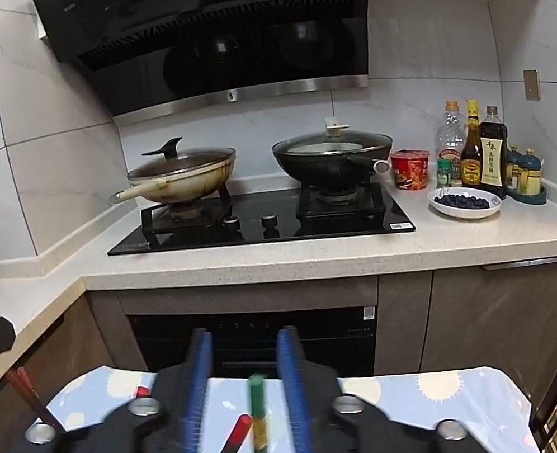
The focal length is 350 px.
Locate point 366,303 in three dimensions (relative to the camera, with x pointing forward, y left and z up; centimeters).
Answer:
(70.6, -18.8, -16.0)

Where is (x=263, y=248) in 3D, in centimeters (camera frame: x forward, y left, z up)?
(75.4, 3.3, -4.8)

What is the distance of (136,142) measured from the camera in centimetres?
121.6

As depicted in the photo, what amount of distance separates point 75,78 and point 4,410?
993 mm

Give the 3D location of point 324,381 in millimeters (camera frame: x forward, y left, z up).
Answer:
(88, -13, -42)

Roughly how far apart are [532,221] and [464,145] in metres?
0.38

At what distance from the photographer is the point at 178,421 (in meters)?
0.07

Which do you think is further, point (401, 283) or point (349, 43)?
point (349, 43)

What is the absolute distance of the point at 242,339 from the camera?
0.77 m

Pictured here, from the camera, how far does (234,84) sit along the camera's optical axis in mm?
1050

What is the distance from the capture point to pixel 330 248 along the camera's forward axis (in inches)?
27.97

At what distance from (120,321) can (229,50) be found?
0.84 meters

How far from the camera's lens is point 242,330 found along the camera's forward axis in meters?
0.76

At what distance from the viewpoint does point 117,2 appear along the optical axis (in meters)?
0.70

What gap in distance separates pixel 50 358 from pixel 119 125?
87.7 centimetres

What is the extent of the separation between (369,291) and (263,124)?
714 millimetres

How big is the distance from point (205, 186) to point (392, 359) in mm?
647

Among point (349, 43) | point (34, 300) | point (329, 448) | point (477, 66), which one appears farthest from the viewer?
point (477, 66)

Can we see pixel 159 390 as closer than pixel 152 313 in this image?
Yes

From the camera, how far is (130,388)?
43.5 cm

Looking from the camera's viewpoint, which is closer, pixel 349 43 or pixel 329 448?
pixel 329 448

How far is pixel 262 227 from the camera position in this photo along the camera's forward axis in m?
0.86

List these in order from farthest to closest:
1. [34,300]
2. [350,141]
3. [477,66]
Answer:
[477,66] > [350,141] > [34,300]
